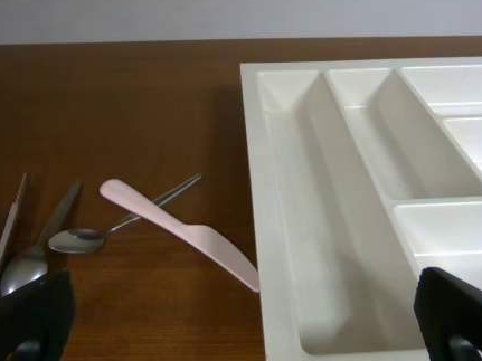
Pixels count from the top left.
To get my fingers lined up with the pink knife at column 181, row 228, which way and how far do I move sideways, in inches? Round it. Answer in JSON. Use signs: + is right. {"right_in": -2}
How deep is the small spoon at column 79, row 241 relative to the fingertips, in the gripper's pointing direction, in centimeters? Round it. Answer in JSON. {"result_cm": 15}
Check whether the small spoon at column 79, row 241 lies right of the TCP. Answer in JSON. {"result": false}
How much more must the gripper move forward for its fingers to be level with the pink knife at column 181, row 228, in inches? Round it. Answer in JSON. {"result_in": 7}
